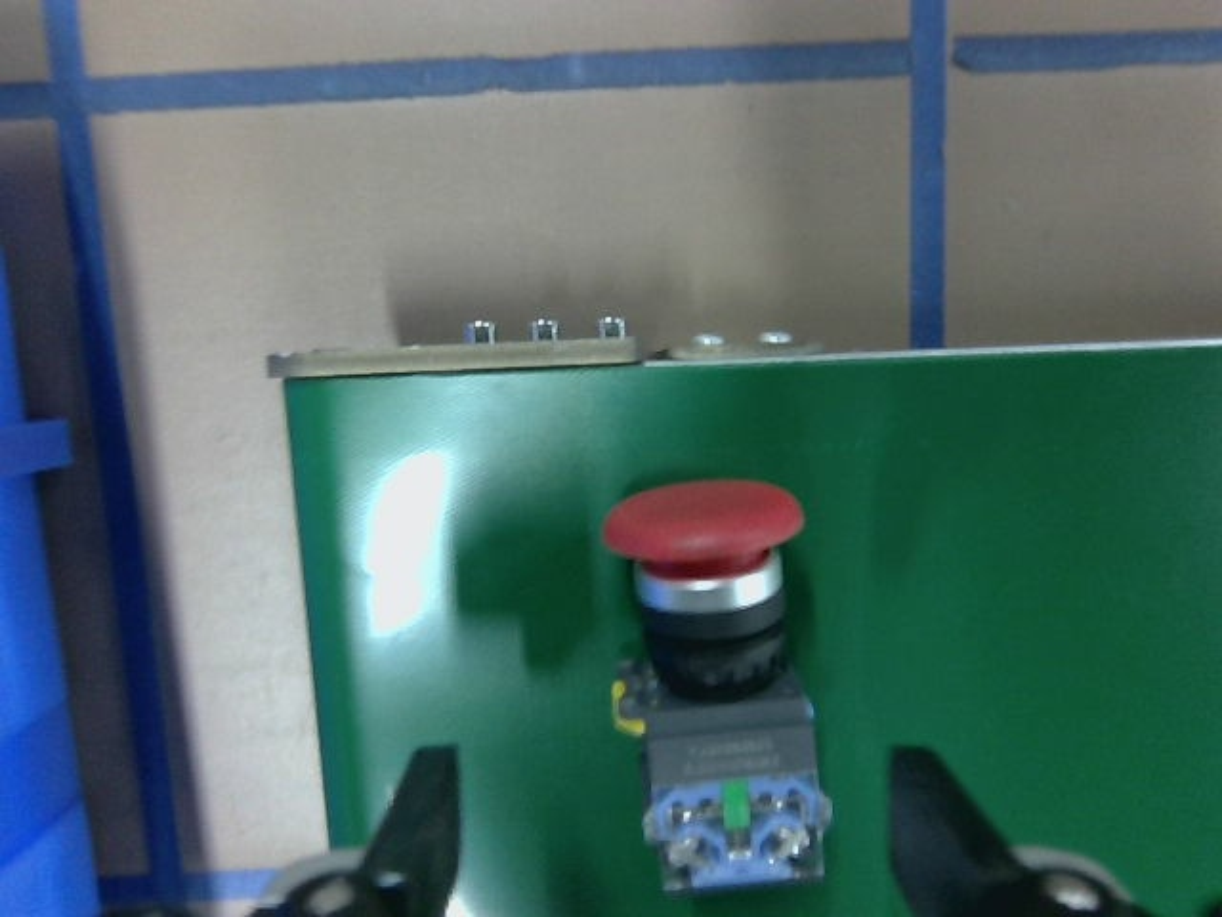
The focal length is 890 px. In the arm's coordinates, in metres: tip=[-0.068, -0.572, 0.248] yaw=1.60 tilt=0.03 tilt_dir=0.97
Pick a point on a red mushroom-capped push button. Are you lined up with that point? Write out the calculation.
Red mushroom-capped push button: at (694, 530)
Spot straight below the gripper: (666, 687)
Gap right in the picture ≈ 0.007 m
Gap up in the picture ≈ 0.038 m
Picture right, in the arm's axes = (cos(yaw), sin(yaw)) = (cos(1.60), sin(1.60)) = (-0.029, 1.000)
Picture up, in the arm's axes = (-sin(yaw), cos(yaw)) = (-1.000, -0.029)
Move = gap right · picture right + gap up · picture up = 0.007 · (-0.029, 1.000) + 0.038 · (-1.000, -0.029) = (-0.038, 0.006) m
New position = tip + move = (-0.068, -0.572) + (-0.038, 0.006) = (-0.106, -0.566) m
Length of the move = √((-0.038)² + 0.006²) = 0.038 m
Lined up (within 0.02 m)? 0.038 ≥ 0.02, so no
